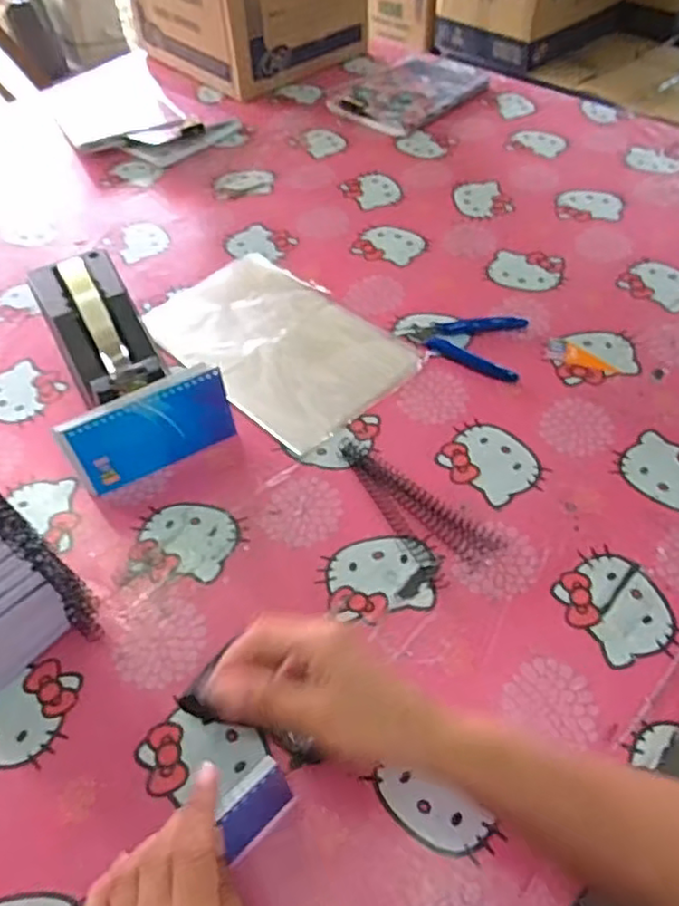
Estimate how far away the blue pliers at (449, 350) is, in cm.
65.5
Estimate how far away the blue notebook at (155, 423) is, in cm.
54.4
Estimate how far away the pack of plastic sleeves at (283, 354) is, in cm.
66.6
